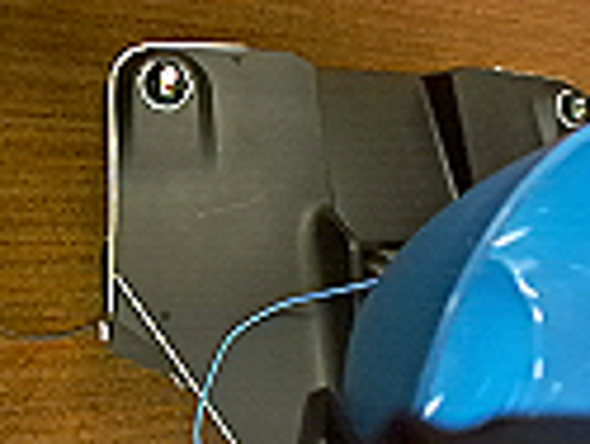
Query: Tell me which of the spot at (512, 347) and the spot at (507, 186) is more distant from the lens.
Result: The spot at (512, 347)
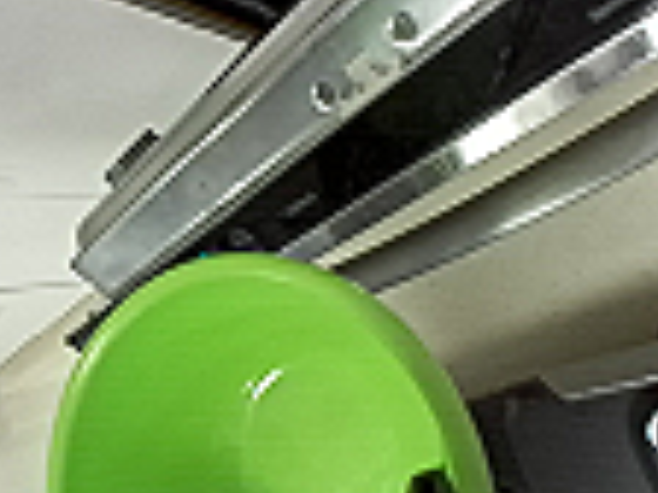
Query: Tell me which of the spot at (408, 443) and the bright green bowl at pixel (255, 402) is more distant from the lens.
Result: The bright green bowl at pixel (255, 402)
